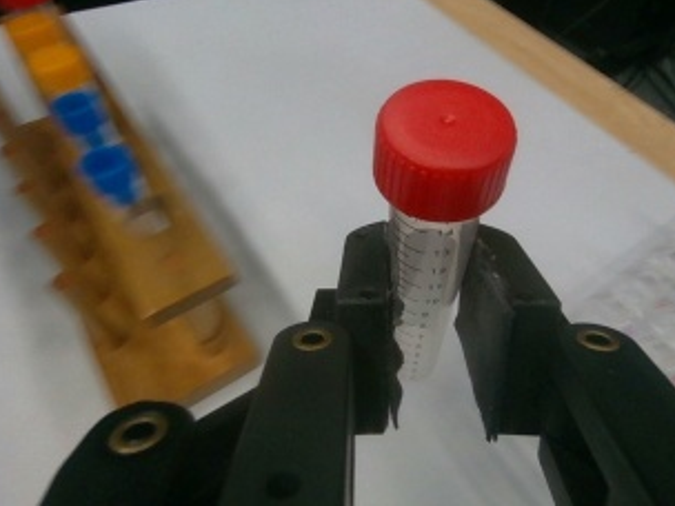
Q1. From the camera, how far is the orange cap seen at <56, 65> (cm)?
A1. 19.4 centimeters

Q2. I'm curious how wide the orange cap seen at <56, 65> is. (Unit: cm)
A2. 2.1 centimeters

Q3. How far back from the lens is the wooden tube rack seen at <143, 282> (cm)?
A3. 18.1 centimeters

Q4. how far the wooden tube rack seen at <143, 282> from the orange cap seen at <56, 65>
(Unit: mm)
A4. 98 millimeters

